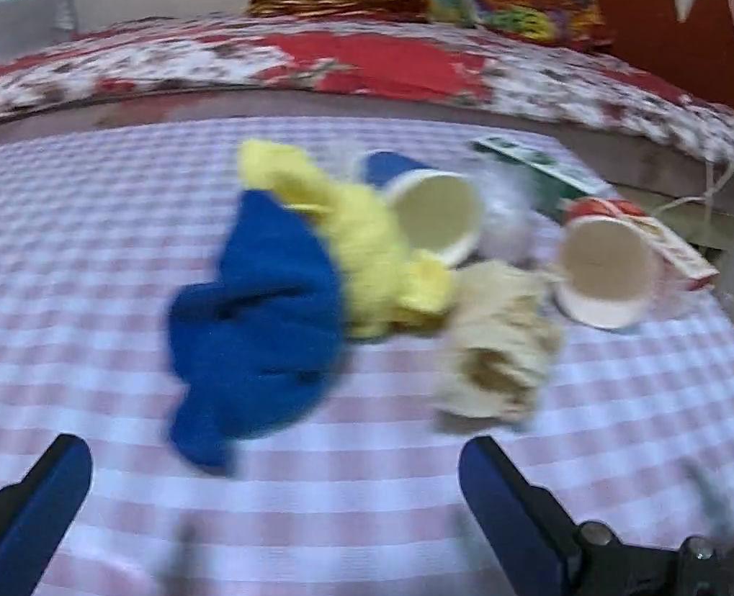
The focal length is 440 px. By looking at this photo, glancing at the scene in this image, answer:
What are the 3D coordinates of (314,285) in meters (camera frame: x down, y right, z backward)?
(-0.005, -0.022, -0.180)

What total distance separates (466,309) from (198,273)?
0.537ft

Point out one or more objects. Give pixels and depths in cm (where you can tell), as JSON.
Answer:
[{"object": "yellow cloth", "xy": [356, 233], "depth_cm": 20.4}, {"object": "bed", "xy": [356, 68], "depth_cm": 53.4}, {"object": "red-and-white pack", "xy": [680, 255]}, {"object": "blue cloth", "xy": [262, 334], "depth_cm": 17.6}, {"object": "crumpled beige paper", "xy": [496, 341], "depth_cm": 17.6}, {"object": "tipped blue paper cup", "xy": [435, 215], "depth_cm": 26.6}]

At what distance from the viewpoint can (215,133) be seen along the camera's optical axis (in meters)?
0.463

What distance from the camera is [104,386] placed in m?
0.185

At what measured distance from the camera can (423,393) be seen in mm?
207

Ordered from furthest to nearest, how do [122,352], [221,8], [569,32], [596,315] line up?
[221,8]
[569,32]
[596,315]
[122,352]

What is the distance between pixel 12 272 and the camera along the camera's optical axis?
0.242 meters

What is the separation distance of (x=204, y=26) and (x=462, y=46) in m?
0.557

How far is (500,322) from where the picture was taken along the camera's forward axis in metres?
0.190

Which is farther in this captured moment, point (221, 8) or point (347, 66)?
point (221, 8)

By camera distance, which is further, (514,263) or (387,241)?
(514,263)

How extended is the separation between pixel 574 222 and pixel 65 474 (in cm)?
25.9

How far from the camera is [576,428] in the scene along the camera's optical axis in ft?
0.640

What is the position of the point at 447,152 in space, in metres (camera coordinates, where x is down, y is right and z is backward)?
(-0.155, 0.092, -0.455)

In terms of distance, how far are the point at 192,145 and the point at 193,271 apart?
0.238 m

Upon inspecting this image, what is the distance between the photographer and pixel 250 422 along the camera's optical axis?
0.171 m

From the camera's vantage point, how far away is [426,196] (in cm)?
25.3
